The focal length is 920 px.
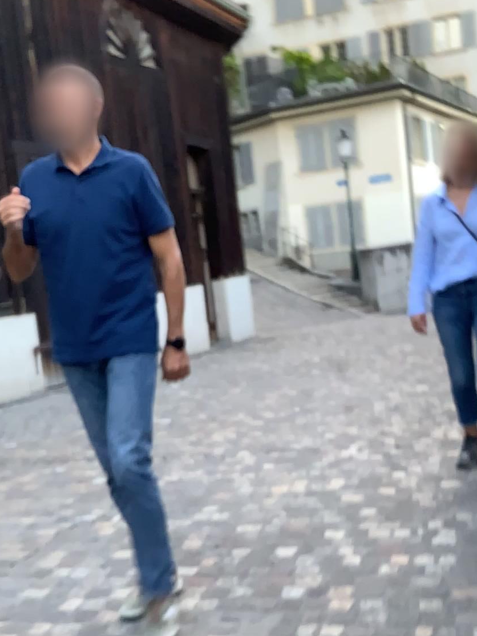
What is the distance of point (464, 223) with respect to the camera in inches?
166

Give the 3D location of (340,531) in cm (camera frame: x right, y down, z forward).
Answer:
(43, 89, 380)

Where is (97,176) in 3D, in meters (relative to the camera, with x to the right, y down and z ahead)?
(-0.46, -0.46, 3.07)

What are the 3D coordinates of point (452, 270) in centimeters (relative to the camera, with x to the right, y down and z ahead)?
(98, -22, 423)

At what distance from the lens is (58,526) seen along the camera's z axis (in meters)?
4.34

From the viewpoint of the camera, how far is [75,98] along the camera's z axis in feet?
9.76

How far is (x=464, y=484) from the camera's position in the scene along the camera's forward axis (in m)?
4.25

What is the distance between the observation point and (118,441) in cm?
312

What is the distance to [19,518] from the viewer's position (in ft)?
14.9

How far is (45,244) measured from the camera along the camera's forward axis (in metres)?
3.12

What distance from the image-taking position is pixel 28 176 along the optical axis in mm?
3140

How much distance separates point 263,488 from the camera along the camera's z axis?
15.1ft
